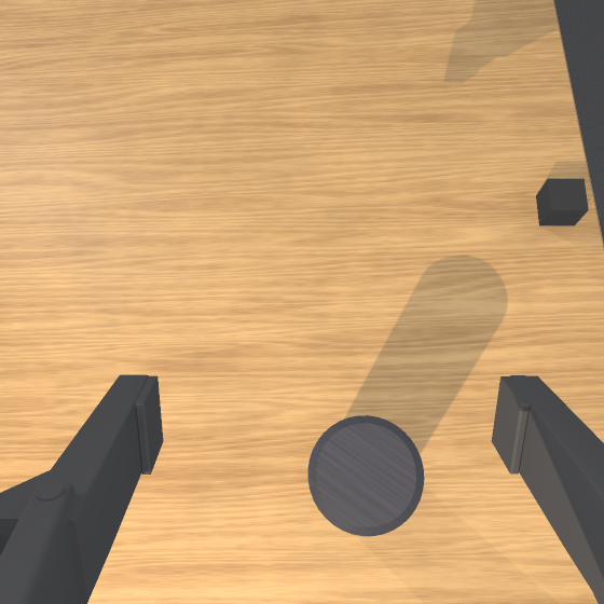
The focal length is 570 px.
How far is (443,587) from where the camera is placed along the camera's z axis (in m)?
0.360

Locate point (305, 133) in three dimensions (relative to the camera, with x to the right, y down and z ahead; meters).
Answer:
(0.003, -0.140, 0.471)

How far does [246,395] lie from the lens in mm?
405

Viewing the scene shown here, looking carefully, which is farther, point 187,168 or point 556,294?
point 187,168

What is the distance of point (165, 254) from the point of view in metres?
0.444

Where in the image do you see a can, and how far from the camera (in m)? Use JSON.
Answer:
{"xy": [366, 476], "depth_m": 0.256}

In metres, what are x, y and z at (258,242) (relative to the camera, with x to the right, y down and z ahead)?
(-0.034, -0.047, 0.443)

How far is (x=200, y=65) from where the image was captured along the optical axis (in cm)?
50.0

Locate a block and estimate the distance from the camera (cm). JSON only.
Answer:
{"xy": [562, 202], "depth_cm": 41.0}

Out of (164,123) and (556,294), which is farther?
(164,123)

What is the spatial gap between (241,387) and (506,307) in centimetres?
20.1

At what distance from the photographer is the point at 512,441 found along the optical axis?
14.3cm

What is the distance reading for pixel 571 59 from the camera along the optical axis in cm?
132.4

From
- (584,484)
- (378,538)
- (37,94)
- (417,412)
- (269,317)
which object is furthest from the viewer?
(37,94)

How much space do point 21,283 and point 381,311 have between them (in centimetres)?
28.0

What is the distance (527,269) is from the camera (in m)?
0.423

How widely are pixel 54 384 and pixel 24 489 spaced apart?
33.7 centimetres

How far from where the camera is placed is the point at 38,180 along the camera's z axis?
0.472 meters

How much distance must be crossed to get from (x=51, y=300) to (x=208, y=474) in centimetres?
18.2
